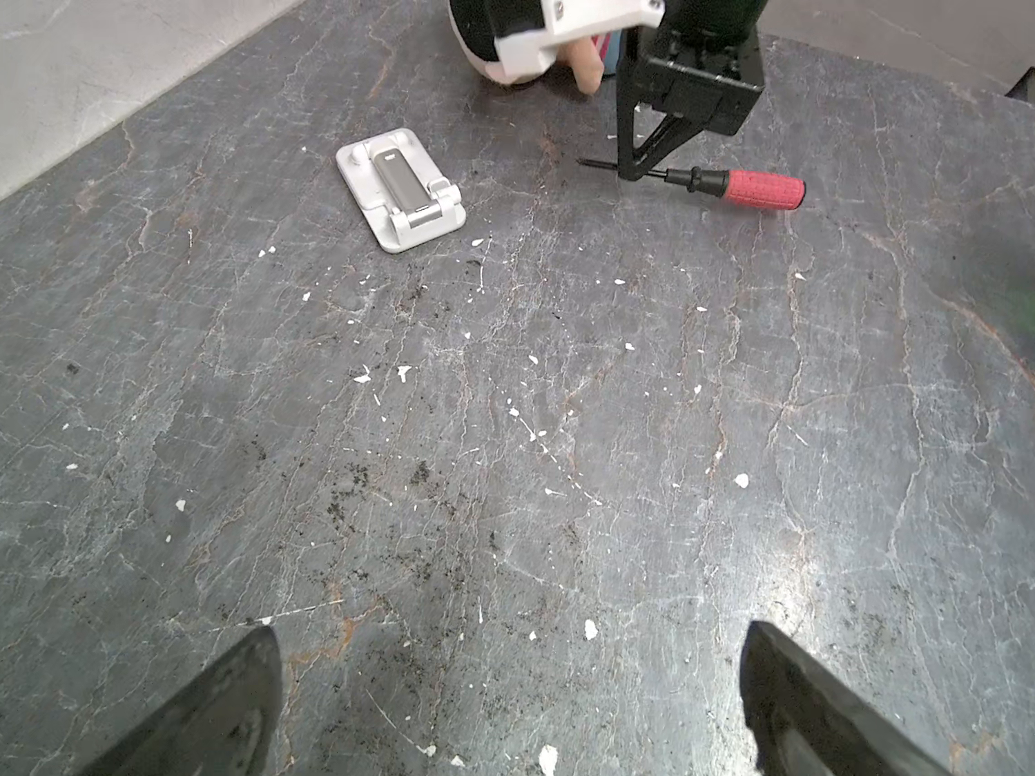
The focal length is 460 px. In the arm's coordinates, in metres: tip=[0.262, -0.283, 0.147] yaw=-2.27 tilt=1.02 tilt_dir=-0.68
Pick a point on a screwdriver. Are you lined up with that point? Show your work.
Screwdriver: at (768, 191)
Going straight down, the gripper lands at: (515, 685)
Gap right in the picture ≈ 0.187 m
Gap up in the picture ≈ 0.288 m
Picture right, in the arm's axes = (cos(yaw), sin(yaw)) = (cos(-2.27), sin(-2.27)) = (-0.644, -0.765)
Picture up, in the arm's axes = (-sin(yaw), cos(yaw)) = (0.765, -0.644)
Move = gap right × picture right + gap up × picture up = 0.187 × (-0.644, -0.765) + 0.288 × (0.765, -0.644) = (0.100, -0.329) m
Target = tip + move = (0.262, -0.283) + (0.100, -0.329) = (0.362, -0.612) m
Length of the move = √(0.100² + (-0.329)²) = 0.344 m
Lined up (within 0.02 m)? 0.344 ≥ 0.02, so no
